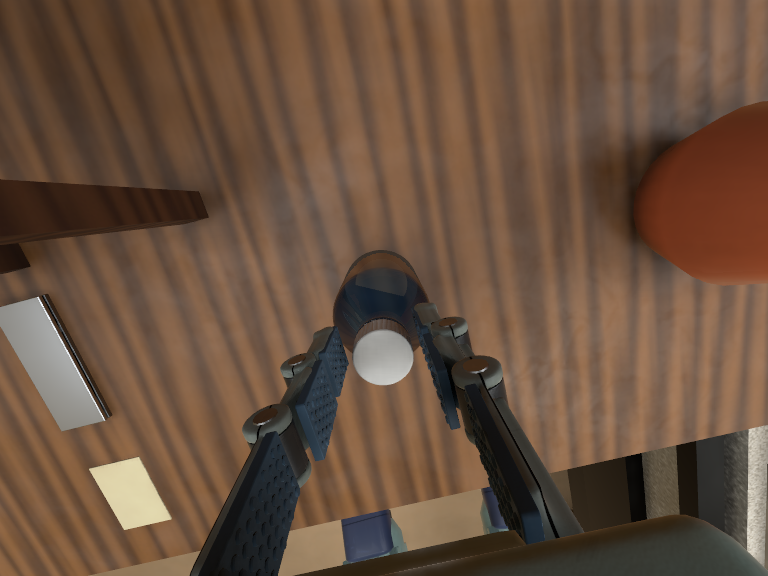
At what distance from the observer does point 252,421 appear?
111 mm

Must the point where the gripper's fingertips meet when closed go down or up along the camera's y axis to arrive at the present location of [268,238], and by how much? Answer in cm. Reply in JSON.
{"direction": "up", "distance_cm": 7.9}

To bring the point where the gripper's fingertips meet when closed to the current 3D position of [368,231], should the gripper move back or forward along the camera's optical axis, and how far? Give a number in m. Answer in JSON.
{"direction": "forward", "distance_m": 0.148}

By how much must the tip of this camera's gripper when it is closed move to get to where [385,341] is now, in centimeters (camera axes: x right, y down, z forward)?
(0.3, -0.5, 0.3)

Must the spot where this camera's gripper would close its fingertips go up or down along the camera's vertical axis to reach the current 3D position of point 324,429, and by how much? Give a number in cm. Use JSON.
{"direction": "down", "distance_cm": 2.1}

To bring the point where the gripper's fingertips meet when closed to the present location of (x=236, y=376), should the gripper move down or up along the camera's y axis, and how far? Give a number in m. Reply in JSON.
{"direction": "down", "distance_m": 0.060}

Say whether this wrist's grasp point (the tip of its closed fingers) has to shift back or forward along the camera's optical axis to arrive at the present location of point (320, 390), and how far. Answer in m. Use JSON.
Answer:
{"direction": "back", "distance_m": 0.033}

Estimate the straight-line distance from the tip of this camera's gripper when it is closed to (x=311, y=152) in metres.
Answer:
0.209

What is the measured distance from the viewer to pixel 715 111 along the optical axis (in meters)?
0.293

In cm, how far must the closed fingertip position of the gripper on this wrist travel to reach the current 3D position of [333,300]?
17.2

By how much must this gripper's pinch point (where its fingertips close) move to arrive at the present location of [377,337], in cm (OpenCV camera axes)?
(-0.1, -0.7, 0.2)

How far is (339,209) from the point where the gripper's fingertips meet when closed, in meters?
0.181

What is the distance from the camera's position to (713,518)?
0.583m

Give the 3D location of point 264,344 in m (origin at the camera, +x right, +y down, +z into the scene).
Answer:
(-0.122, 0.058, 0.342)

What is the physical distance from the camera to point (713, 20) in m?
0.276

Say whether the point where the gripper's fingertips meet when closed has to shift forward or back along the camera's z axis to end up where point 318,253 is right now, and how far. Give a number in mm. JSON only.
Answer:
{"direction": "forward", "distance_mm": 152}

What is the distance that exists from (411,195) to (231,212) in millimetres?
166

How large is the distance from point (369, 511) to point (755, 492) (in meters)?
0.643

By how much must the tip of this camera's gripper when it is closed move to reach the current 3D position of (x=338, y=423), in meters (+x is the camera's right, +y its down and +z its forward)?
(-0.047, 0.116, 0.198)

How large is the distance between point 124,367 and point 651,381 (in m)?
0.554
